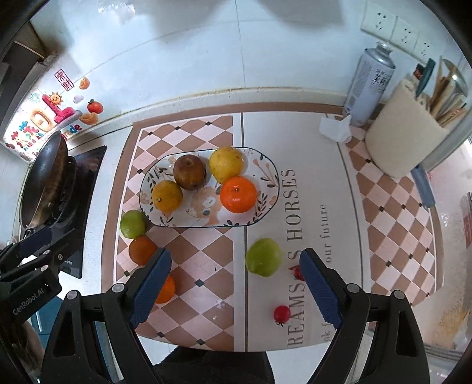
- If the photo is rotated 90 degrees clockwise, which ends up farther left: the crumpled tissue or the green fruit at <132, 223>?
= the green fruit
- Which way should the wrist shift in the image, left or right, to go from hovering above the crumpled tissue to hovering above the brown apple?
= left
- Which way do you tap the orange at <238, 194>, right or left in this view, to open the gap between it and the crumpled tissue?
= left
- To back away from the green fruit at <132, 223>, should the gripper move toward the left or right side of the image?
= right
